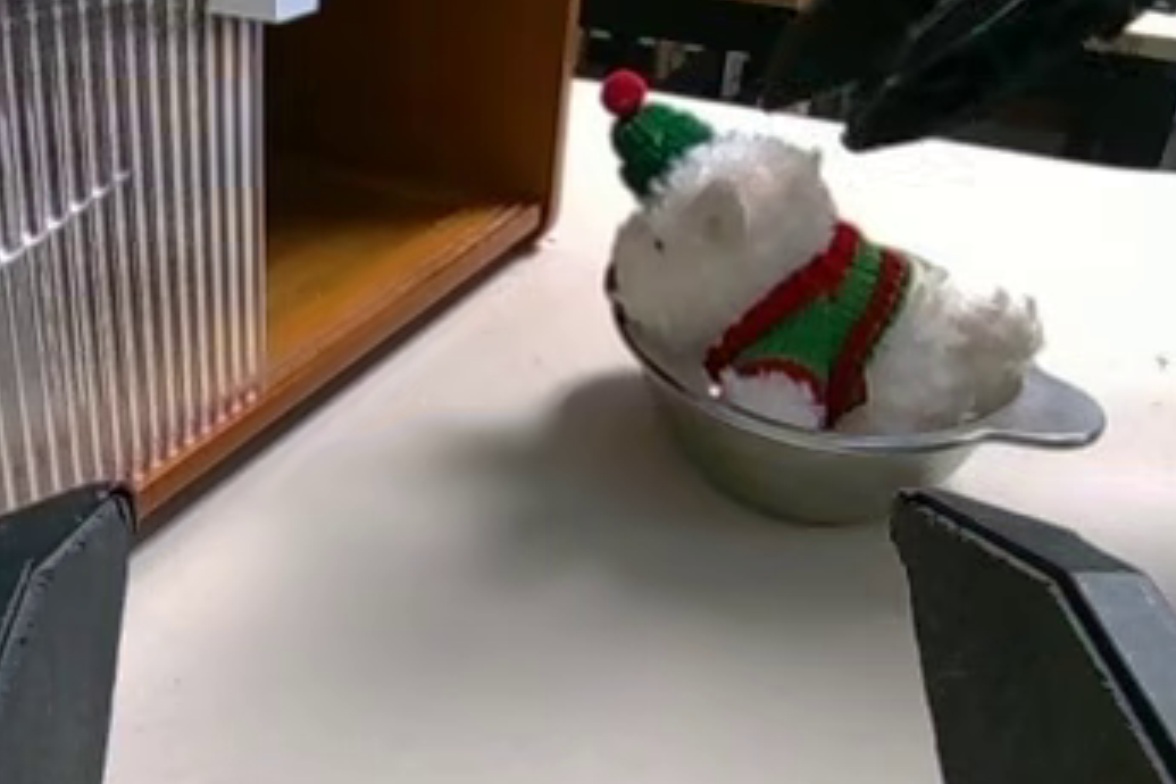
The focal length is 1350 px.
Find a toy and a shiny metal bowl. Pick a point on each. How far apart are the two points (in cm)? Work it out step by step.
Toy: at (819, 325), depth ≈ 38.0 cm
Shiny metal bowl: at (795, 475), depth ≈ 36.2 cm
Gap across the image ≈ 4.4 cm
Depth gap = 38.0 − 36.2 = 1.8 cm
Total distance = √(gap across the image² + depth gap²) = √(4.4² + 1.8²) = 4.8 cm
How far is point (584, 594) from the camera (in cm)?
34.7
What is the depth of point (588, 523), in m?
0.377
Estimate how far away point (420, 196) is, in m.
0.553
